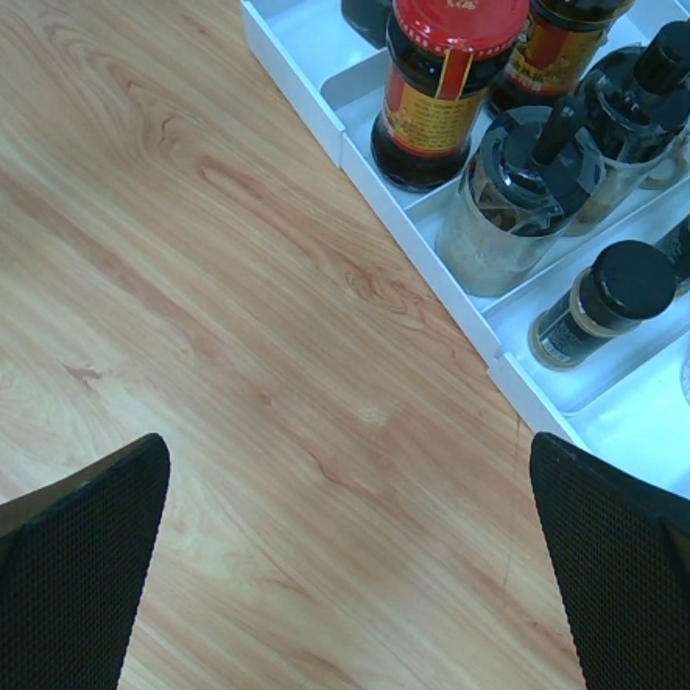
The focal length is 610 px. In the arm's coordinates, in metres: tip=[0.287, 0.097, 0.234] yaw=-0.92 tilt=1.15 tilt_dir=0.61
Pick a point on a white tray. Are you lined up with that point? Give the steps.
White tray: at (619, 405)
Where the gripper would land if it went straight down: (322, 510)
Error right in the image: about 0.189 m
Error up in the image: about 0.065 m
Image right, in the arm's axes = (cos(yaw), sin(yaw)) = (cos(-0.92), sin(-0.92)) = (0.606, -0.796)
Image up, in the arm's axes = (-sin(yaw), cos(yaw)) = (0.796, 0.606)
Move = error right * image right + error up * image up = 0.189 * (0.606, -0.796) + 0.065 * (0.796, 0.606) = (0.166, -0.111) m
Target = tip + move = (0.287, 0.097) + (0.166, -0.111) = (0.453, -0.014) m
Distance to move = sqrt(0.166^2 + (-0.111)^2) = 0.200 m
Lined up (within 0.02 m)? 0.200 >= 0.02, so no
